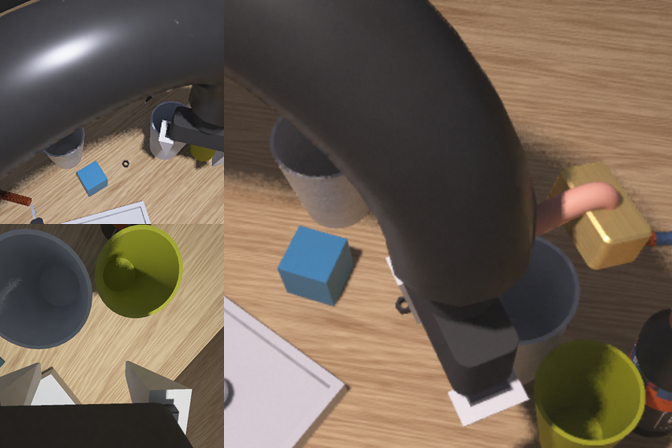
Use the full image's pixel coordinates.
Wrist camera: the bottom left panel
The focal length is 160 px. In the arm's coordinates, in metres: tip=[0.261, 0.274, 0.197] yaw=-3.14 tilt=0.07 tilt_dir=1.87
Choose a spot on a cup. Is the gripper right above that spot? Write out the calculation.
Cup: at (32, 289)
Spot straight below the gripper: (86, 329)
Offset right in the picture ≈ -0.063 m
Offset up in the picture ≈ 0.061 m
Picture right, in the arm's axes = (cos(yaw), sin(yaw)) = (cos(-3.14), sin(-3.14)) = (-1.000, -0.002)
Picture up, in the arm's axes = (-sin(yaw), cos(yaw)) = (0.002, -1.000)
Move = offset right × picture right + offset up × picture up = -0.063 × (-1.000, -0.002) + 0.061 × (0.002, -1.000) = (0.063, -0.061) m
Target = tip + move = (0.261, 0.274) + (0.063, -0.061) = (0.324, 0.213) m
Length of the move = √(0.063² + (-0.061)²) = 0.088 m
Lined up (within 0.02 m)? 0.088 ≥ 0.02, so no
